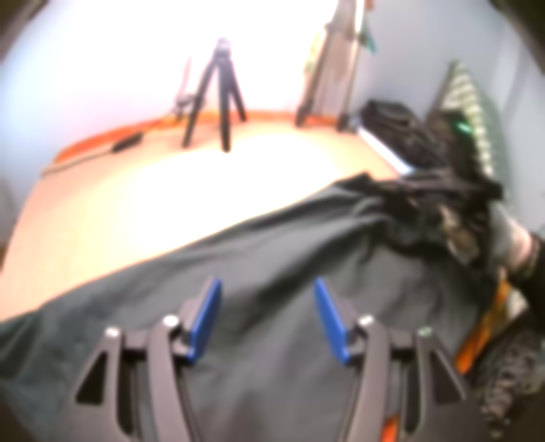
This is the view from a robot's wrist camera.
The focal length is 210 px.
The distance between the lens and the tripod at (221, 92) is 263 millimetres.
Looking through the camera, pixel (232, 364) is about 131 millimetres away.
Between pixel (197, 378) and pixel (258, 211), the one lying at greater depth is pixel (258, 211).
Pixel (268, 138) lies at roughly 355 millimetres from the camera.
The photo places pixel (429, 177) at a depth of 181 millimetres.
